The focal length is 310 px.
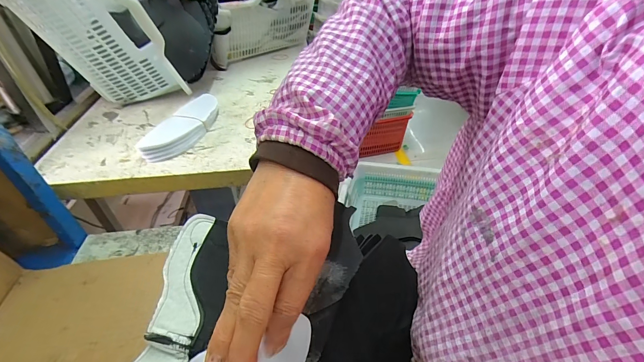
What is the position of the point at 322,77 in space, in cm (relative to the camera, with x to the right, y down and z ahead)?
(0.0, -8.1, 24.5)

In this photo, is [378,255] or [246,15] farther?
[246,15]

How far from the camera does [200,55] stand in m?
0.769

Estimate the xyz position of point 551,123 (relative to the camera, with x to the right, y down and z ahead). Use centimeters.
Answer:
(13.9, -3.5, 18.9)

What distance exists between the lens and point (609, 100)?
0.506 ft

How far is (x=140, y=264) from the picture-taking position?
478 mm

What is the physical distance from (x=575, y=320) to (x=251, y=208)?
0.192m

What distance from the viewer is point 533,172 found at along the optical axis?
197 millimetres

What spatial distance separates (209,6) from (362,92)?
73.8cm

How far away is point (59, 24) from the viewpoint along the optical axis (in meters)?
0.561

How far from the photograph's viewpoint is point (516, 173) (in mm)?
205

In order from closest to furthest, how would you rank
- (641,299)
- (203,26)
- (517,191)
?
(641,299), (517,191), (203,26)

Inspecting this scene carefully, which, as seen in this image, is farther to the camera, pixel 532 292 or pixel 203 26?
pixel 203 26

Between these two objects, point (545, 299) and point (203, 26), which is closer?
point (545, 299)

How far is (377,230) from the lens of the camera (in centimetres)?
113.6

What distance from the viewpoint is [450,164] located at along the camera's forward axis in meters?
0.419

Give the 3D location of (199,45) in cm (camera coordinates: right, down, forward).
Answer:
(-30.6, -33.7, 78.0)

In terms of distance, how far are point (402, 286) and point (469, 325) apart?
0.589ft

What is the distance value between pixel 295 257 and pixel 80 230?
487 millimetres

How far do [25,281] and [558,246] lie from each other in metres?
0.638

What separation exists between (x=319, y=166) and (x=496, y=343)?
0.549 feet

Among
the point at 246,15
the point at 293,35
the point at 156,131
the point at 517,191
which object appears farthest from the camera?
the point at 293,35

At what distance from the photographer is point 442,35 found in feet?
0.879
